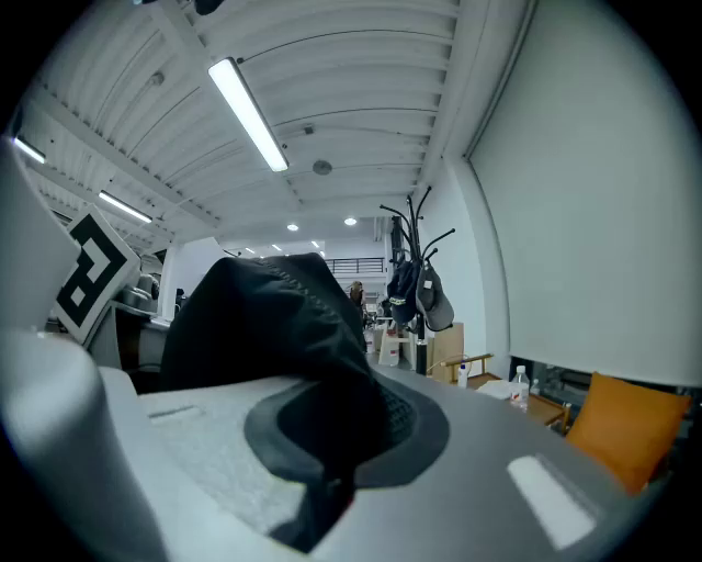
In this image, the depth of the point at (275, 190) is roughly 2.130 m.
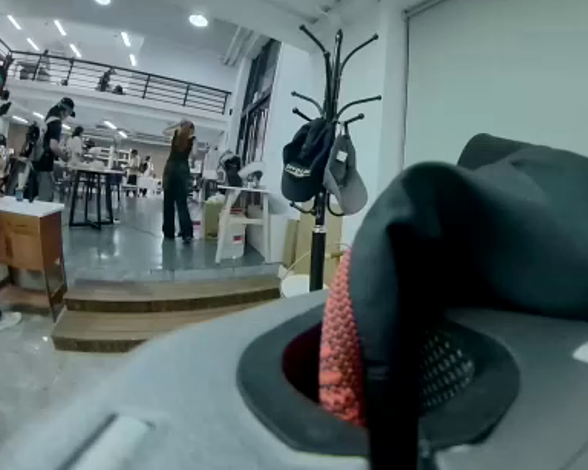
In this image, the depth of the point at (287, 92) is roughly 2.639 m.
